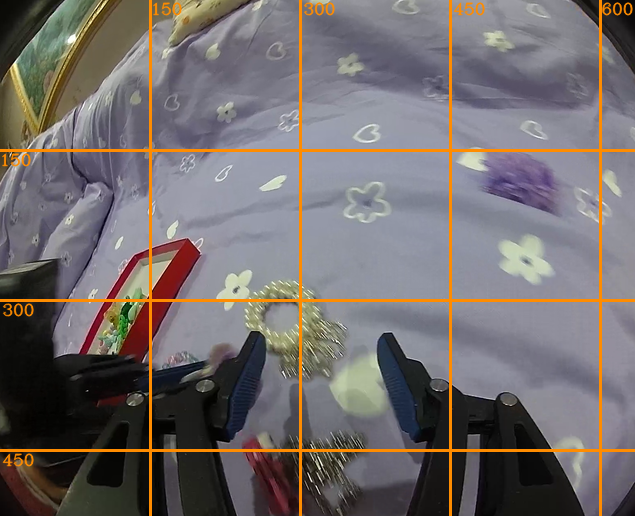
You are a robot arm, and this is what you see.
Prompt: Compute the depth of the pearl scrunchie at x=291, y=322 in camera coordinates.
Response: 178 mm

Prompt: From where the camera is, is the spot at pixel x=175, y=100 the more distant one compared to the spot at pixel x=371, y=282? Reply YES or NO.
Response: YES

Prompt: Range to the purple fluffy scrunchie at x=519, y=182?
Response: 149 mm

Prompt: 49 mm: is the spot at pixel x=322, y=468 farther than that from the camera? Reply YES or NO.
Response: YES

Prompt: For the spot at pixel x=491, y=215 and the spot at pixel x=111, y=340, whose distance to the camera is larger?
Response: the spot at pixel x=111, y=340

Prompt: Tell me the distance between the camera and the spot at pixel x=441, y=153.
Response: 242 mm

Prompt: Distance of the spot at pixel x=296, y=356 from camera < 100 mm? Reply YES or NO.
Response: NO

